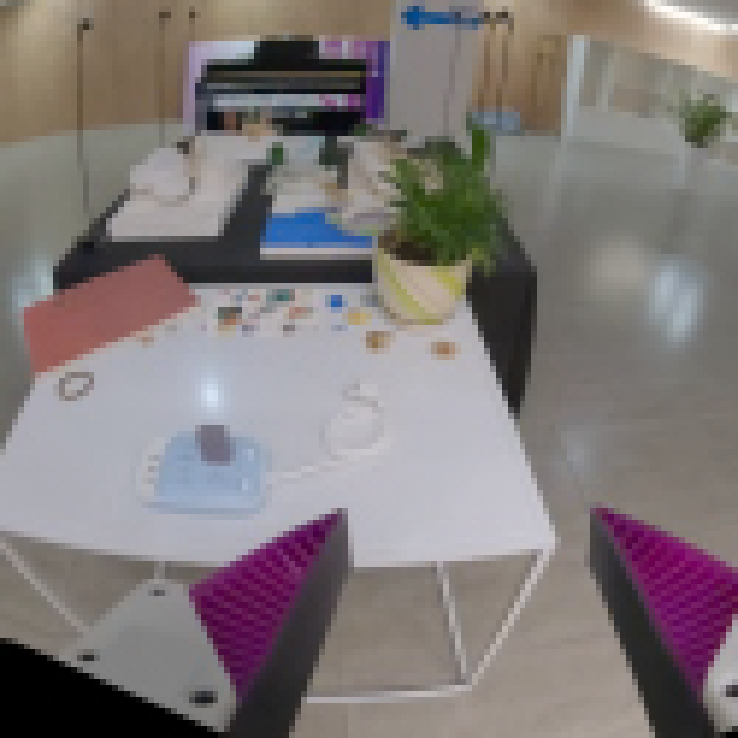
Input: Please tell me the depth of the white tabletop at (374, 540) as seen from the camera. In m, please. Just the number.
Output: 0.61
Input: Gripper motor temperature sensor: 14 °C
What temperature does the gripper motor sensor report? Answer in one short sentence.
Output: The gripper motor sensor reports 14 °C.
Input: Can you tell how far the point at (227, 197) is from the camera, in m? Just the number.
Output: 1.36
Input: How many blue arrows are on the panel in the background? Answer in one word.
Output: One
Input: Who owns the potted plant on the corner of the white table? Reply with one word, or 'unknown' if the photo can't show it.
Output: Unknown
Input: From where the camera stands, is the surface at (56, 233) or the surface at (209, 487) closer?
Output: surface at (209, 487)
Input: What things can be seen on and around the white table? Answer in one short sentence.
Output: There is a light blue power strip with a white cord, a reddish flat sheet, a potted plant, a small ring-shaped item, and a dark table behind covered in various items.
Input: Tell me how far into the scene the potted plant at (433, 227) sits, measured from the camera. In m, please. Just the number.
Output: 0.80
